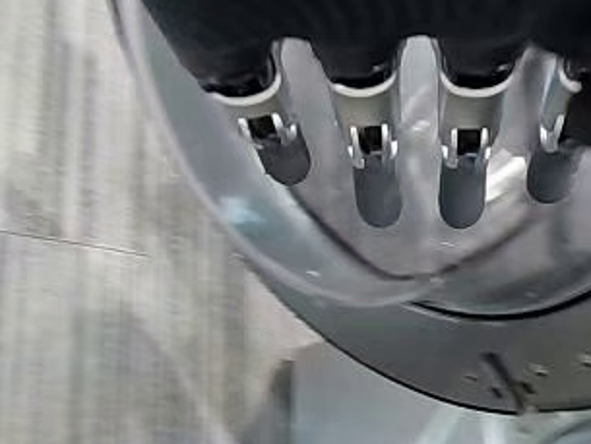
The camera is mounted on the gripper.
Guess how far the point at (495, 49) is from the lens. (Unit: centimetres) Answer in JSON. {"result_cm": 8.3}
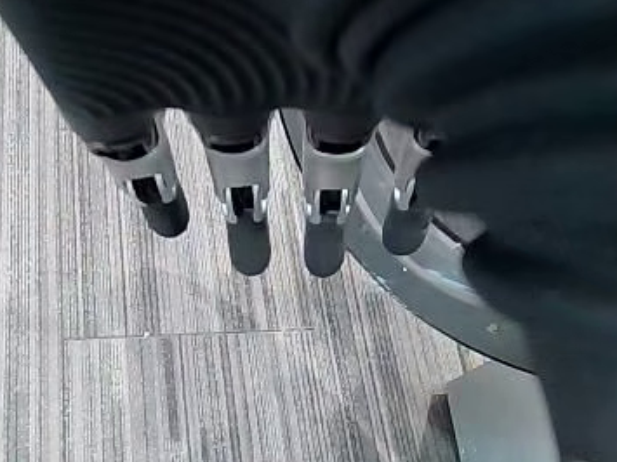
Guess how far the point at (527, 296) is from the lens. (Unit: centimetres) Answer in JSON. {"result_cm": 6.7}
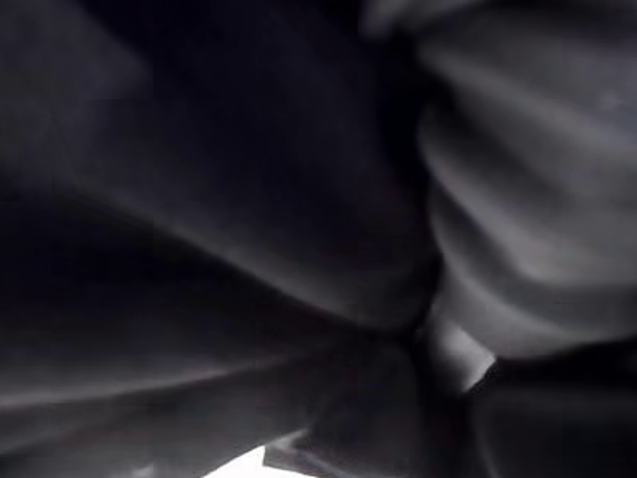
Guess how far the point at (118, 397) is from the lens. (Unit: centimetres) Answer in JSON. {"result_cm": 8.1}
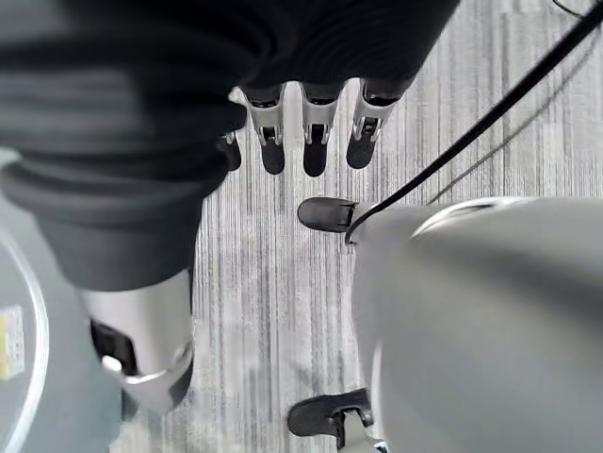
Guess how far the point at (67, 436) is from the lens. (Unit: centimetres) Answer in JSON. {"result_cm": 40.2}
